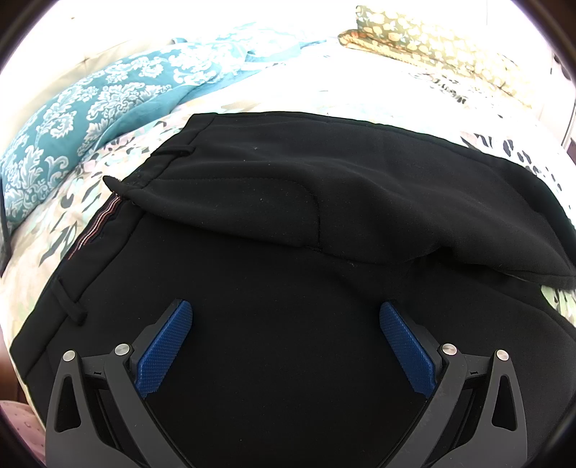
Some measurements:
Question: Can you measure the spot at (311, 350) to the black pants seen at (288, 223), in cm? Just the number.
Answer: 6.1

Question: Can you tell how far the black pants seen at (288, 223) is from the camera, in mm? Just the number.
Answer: 109

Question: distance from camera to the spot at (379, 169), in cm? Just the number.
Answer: 15.8

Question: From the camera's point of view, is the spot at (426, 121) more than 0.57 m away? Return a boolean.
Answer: false

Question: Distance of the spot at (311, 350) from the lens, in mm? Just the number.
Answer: 90

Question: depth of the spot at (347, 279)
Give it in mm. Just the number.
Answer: 106

